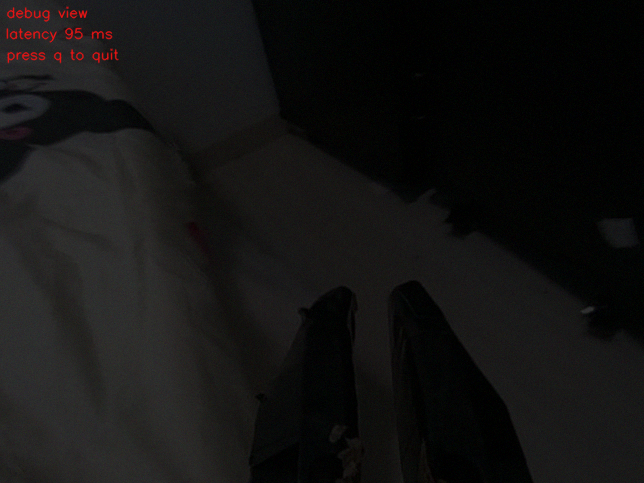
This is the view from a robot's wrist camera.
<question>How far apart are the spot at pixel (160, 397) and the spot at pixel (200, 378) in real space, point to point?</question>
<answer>0.021 m.</answer>
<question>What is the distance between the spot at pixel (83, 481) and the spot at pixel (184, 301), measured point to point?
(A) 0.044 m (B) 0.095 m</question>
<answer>B</answer>
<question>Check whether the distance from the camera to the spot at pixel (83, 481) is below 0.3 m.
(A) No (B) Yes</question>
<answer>B</answer>
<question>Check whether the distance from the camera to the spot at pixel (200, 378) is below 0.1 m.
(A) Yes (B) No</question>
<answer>B</answer>
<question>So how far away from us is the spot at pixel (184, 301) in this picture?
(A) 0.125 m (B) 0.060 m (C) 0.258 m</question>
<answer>C</answer>
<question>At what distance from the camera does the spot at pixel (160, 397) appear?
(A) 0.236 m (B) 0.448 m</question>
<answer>A</answer>
